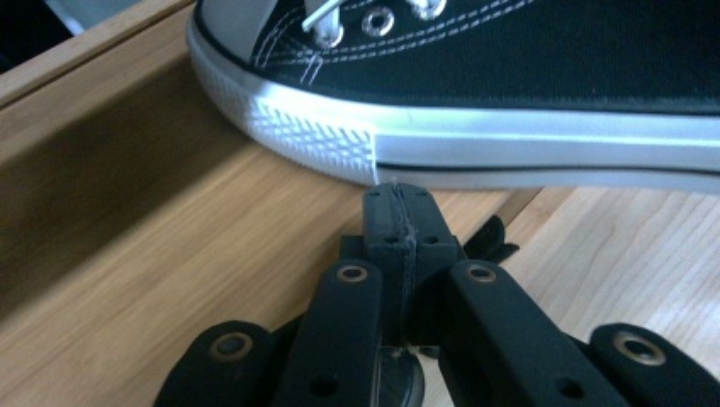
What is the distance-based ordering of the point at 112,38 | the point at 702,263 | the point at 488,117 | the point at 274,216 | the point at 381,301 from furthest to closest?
the point at 702,263 → the point at 112,38 → the point at 274,216 → the point at 488,117 → the point at 381,301

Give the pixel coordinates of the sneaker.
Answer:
(511, 70)

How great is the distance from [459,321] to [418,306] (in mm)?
14

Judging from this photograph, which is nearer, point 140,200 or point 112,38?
point 140,200

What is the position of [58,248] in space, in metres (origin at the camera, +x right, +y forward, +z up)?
(-0.110, 0.134, -0.017)

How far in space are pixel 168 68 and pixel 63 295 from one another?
115mm

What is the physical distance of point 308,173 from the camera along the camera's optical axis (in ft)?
0.457

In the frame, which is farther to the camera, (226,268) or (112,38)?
(112,38)

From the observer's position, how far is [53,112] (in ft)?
0.571

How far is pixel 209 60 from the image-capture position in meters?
0.136

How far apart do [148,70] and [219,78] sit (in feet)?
0.251

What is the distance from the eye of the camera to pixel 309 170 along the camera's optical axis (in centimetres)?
14.0

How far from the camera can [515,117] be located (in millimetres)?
107

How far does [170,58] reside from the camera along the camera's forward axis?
0.187 metres

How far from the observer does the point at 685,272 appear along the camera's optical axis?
27.8 centimetres

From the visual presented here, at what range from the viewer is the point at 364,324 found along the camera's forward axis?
0.192ft

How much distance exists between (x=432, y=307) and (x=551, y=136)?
6.4cm

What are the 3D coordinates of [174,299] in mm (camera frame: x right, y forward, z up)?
(-59, 118, -31)
